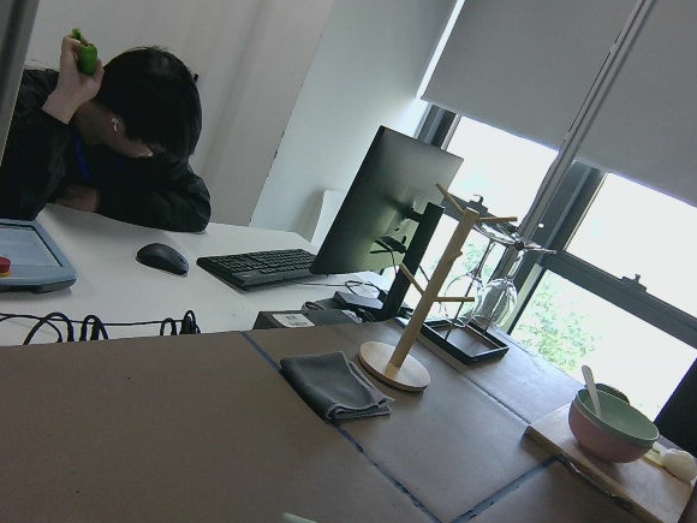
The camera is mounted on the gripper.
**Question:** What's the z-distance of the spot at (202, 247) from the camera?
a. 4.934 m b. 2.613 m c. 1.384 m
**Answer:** c.

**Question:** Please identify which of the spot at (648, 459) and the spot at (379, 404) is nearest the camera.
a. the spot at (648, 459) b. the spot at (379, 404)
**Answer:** b.

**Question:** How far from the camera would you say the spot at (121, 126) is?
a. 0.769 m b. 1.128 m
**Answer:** b.

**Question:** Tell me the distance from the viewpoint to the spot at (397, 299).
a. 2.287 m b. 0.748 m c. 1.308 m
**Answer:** c.

